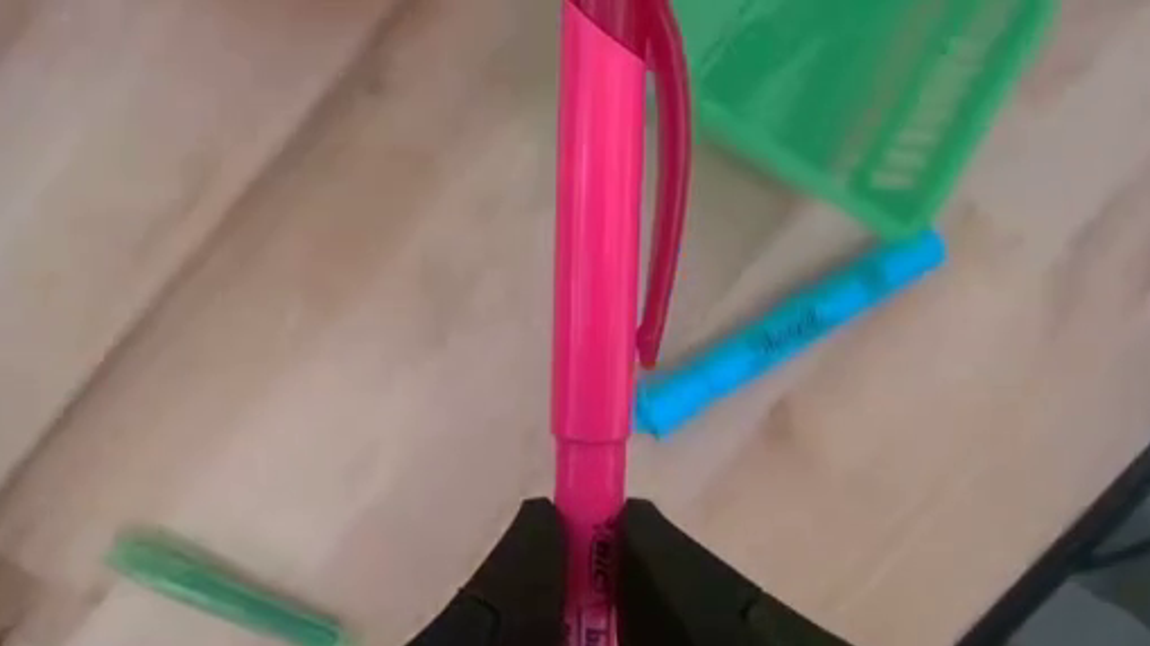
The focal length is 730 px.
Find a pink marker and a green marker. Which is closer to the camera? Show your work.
Pink marker: pixel (593, 269), depth ≈ 9.4 cm
Green marker: pixel (222, 592), depth ≈ 24.8 cm
Depths: 9.4 < 24.8
Closer to the camera: pink marker
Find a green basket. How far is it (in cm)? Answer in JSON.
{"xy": [882, 91], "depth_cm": 22.9}
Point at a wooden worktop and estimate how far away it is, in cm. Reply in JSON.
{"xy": [249, 294], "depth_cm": 22.6}
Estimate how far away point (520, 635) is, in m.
0.07
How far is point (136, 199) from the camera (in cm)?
21.2
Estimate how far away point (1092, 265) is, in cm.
28.8
